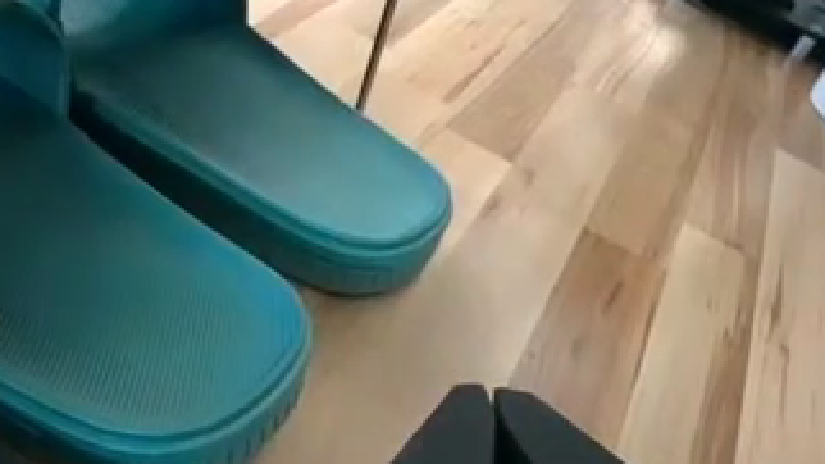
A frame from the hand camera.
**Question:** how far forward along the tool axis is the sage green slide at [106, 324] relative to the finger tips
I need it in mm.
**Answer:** 126

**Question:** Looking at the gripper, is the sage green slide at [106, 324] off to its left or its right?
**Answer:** left

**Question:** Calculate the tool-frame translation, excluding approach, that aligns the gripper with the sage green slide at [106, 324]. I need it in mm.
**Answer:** left 104, down 38

